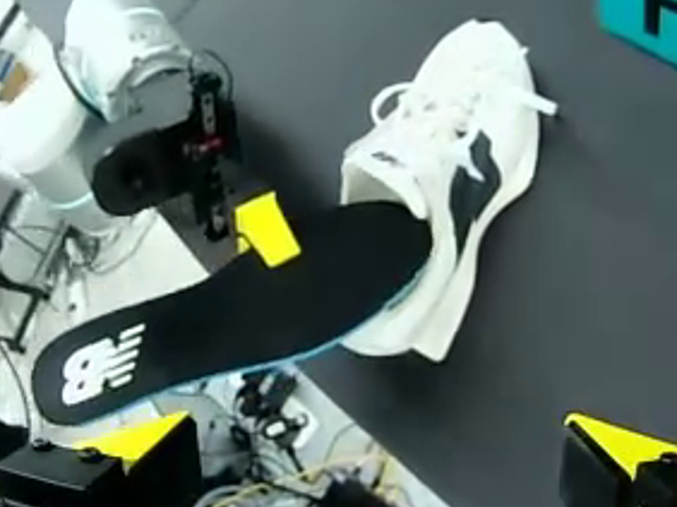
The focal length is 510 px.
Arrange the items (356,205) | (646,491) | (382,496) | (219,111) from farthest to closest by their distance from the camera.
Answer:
1. (382,496)
2. (356,205)
3. (219,111)
4. (646,491)

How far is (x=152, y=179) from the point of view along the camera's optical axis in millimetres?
337

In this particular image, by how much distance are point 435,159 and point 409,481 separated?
88.5 cm

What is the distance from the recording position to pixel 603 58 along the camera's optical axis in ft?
1.234

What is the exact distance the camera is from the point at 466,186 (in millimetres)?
347

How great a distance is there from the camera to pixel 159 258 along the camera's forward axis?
171.9 cm

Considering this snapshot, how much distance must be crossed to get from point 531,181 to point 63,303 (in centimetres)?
208.2

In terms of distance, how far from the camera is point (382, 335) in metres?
0.342

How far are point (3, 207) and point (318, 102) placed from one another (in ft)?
6.037

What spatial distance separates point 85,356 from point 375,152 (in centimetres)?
21.7

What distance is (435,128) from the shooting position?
0.341 metres

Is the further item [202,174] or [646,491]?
[202,174]

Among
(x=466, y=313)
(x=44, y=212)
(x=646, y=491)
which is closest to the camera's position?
(x=646, y=491)

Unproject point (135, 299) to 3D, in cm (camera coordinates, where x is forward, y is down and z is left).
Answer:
(173.2, 16.4, 73.4)

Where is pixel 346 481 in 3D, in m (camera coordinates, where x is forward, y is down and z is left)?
(1.064, 0.512, -0.011)

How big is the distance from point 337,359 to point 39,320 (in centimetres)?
213.5

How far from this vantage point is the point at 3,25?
141.66 inches

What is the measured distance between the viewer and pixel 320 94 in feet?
1.693

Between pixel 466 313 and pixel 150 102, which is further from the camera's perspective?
pixel 466 313

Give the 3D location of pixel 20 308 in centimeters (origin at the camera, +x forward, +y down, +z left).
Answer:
(216.4, 27.6, 158.5)

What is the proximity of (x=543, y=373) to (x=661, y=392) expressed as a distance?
3.58 inches

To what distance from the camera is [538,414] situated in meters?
0.339

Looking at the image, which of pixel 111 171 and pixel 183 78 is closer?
pixel 111 171
